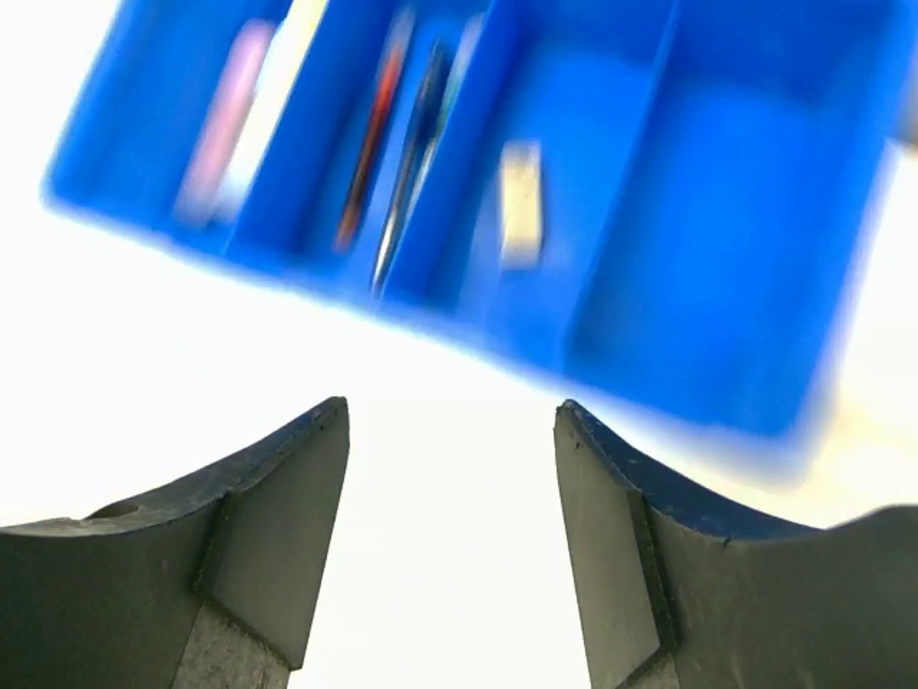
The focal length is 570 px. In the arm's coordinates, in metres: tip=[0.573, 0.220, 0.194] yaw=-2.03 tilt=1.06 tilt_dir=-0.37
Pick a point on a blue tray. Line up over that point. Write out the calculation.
Blue tray: pixel (709, 129)
Spot straight below the gripper: (509, 430)
Offset right in the picture ≈ 0.111 m
Offset up in the picture ≈ 0.157 m
Picture right, in the arm's axes = (cos(yaw), sin(yaw)) = (cos(-2.03), sin(-2.03)) = (-0.443, -0.896)
Picture up, in the arm's axes = (-sin(yaw), cos(yaw)) = (0.896, -0.443)
Move = offset right × picture right + offset up × picture up = 0.111 × (-0.443, -0.896) + 0.157 × (0.896, -0.443) = (0.091, -0.169) m
Target = tip + move = (0.573, 0.220) + (0.091, -0.169) = (0.664, 0.051) m
Length of the move = √(0.091² + (-0.169)²) = 0.192 m
Lined up before moving (within 0.02 m)? 0.192 ≥ 0.02, so no
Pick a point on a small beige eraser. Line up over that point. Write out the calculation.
Small beige eraser: pixel (521, 158)
Spot straight below the gripper: (509, 430)
Offset right in the picture ≈ 0.010 m
Offset up in the picture ≈ 0.146 m
Picture right, in the arm's axes = (cos(yaw), sin(yaw)) = (cos(-2.03), sin(-2.03)) = (-0.443, -0.896)
Picture up, in the arm's axes = (-sin(yaw), cos(yaw)) = (0.896, -0.443)
Move = offset right × picture right + offset up × picture up = 0.010 × (-0.443, -0.896) + 0.146 × (0.896, -0.443) = (0.126, -0.074) m
Target = tip + move = (0.573, 0.220) + (0.126, -0.074) = (0.699, 0.146) m
Length of the move = √(0.126² + (-0.074)²) = 0.146 m
Lined up before moving (within 0.02 m)? 0.146 ≥ 0.02, so no
